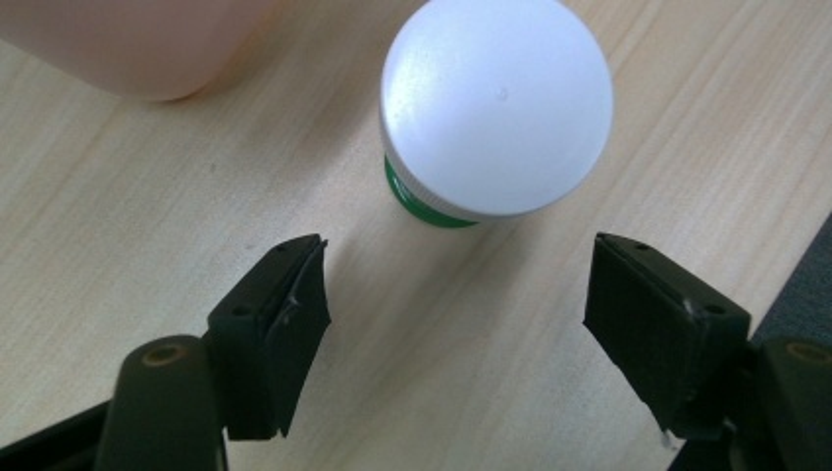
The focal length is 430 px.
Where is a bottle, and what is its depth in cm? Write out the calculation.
Position in the image: (495, 108)
Edge pixels: (381, 113), (611, 113)
Size in pixels = 611 - 381 = 230 px
True size ≈ 3.9 cm
Distance = focal length · true size / size in pixels = 430 · 3.9 / 230 = 7.3 cm
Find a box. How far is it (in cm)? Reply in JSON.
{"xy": [126, 40], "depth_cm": 8.6}
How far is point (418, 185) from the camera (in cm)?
7.2
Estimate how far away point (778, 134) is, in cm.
13.4
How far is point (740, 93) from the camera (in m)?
0.13
